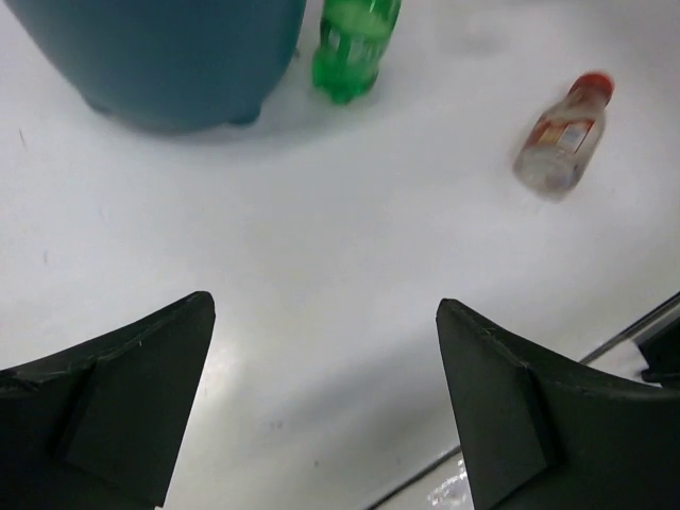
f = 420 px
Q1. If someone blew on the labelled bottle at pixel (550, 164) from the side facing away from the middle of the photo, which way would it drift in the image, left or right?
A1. left

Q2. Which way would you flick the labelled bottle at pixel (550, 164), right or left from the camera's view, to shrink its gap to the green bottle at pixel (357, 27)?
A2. left

